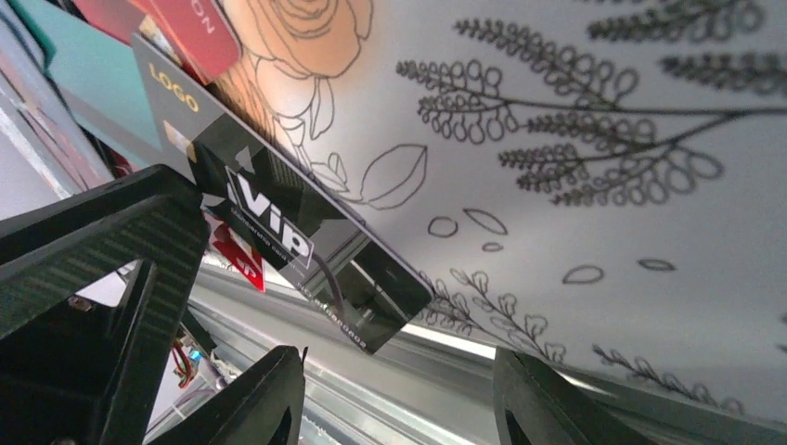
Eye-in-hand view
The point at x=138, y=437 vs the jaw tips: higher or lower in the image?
lower
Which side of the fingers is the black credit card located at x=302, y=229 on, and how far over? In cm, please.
left 2.4 cm
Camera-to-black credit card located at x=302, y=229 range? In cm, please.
approximately 9.3 cm
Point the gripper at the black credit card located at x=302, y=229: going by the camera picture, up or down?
up
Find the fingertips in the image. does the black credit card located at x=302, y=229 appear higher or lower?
higher
